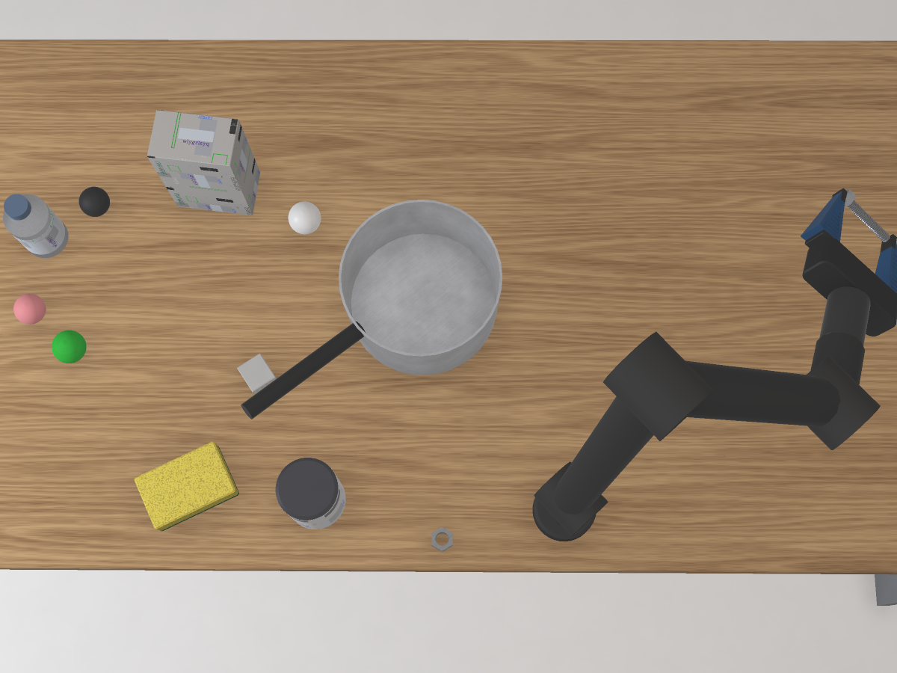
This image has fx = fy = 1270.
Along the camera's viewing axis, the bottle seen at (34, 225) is 5.2 feet out.
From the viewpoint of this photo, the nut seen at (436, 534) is 5.1 feet away.
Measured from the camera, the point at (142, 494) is 5.1 feet away.
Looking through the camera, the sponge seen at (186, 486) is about 5.1 feet away.
